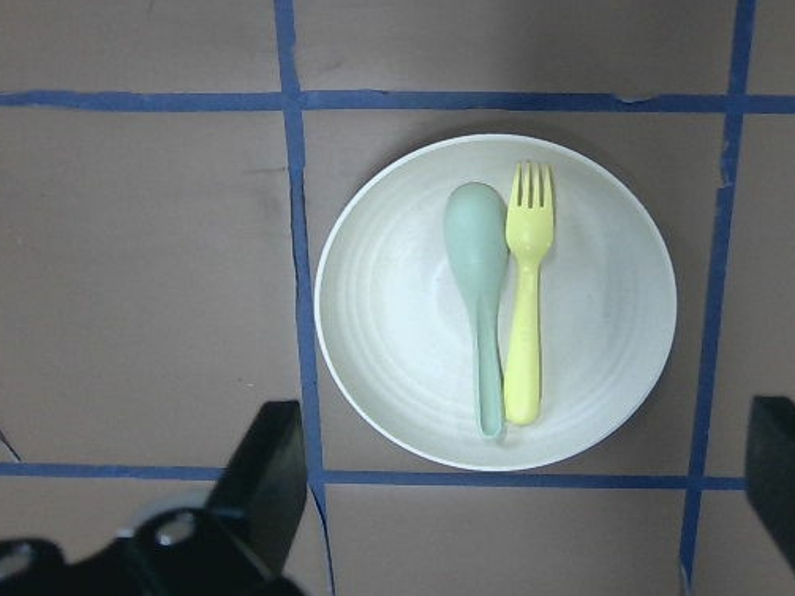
Of the two sideways gaps around the fork at x=530, y=206, is the gap to the left border the larger one?
yes
Would the fork at x=530, y=206 sit on the right once the photo is rotated through 180 degrees?
no
